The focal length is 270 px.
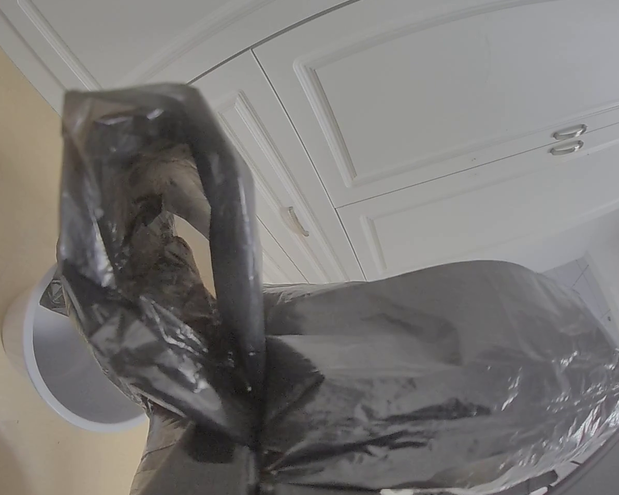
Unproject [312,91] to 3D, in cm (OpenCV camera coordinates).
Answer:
(1.2, -26.4, 41.4)

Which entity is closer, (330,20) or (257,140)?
(330,20)

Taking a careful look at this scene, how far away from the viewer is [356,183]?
1.918 ft

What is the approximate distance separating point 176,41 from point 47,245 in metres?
0.439

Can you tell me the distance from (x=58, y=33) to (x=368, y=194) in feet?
2.365

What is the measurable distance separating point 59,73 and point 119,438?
2.464 feet

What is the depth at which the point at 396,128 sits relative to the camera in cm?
47.8

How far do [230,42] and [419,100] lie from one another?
34.0 cm

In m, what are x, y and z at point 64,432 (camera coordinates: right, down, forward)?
(-0.406, 0.348, 0.296)

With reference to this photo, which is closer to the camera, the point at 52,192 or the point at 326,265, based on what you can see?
the point at 52,192

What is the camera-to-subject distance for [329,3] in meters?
0.300

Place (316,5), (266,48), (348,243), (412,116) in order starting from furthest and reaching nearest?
(348,243), (412,116), (266,48), (316,5)

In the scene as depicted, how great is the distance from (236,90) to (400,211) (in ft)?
1.537

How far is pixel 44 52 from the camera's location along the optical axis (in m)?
0.264

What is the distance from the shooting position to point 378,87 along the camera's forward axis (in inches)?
16.21

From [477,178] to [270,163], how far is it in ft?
1.575

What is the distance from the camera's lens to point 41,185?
347 mm

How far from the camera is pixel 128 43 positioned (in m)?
0.303

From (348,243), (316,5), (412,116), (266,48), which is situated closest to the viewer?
(316,5)

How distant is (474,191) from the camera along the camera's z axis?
24.02 inches

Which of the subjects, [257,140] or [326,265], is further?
[326,265]

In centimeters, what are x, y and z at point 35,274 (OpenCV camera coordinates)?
(-47.3, 6.3, 32.1)

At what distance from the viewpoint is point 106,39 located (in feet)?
0.942
